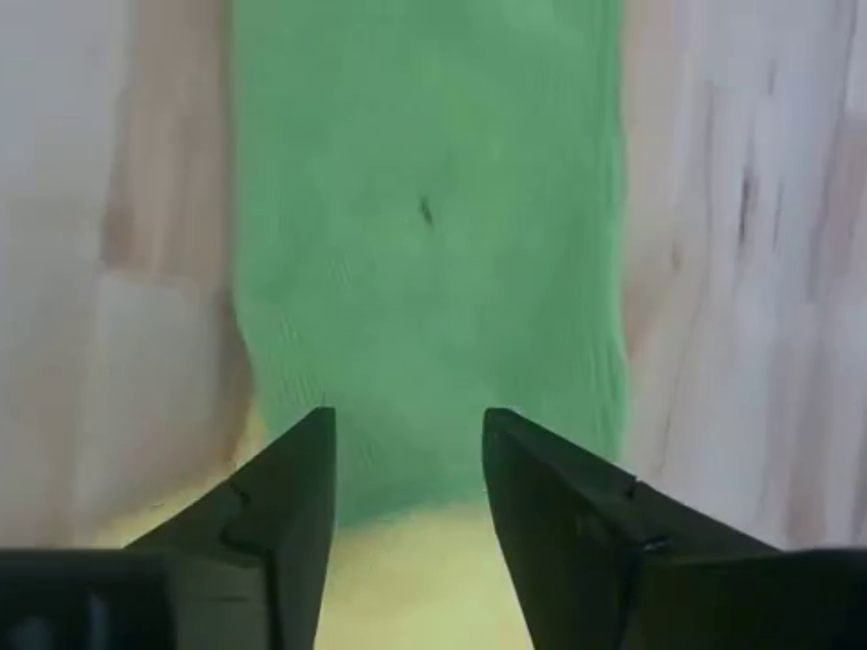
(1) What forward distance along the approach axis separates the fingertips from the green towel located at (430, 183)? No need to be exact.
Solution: Roughly 5 in
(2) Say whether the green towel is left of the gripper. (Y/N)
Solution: N
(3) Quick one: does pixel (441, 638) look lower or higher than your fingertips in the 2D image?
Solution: Lower
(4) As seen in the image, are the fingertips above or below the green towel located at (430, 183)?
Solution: Below
